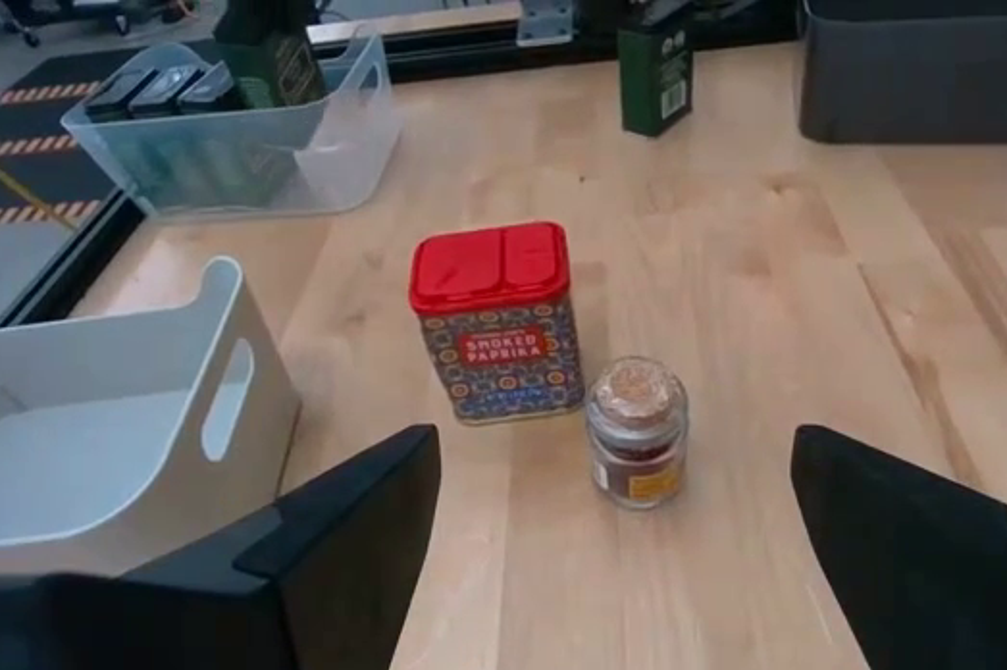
Which is smaller in the real world: the round jar or the red-capped paprika tin at column 491, row 272?
Answer: round jar
In terms of the image's left and right, which way does the dark black container at column 929, row 70 go to reach the round jar?
Answer: left
Answer down or up: on screen, which way is the dark black container at column 929, row 70 from the red-capped paprika tin at column 491, row 272?
Answer: up
To get the dark black container at column 929, row 70 over to the round jar, would it have to move closer to the camera or farther from the camera?
Answer: closer
Relative to the dark black container at column 929, row 70, tell me if the red-capped paprika tin at column 491, row 272 is right or left in the image.
Answer: left
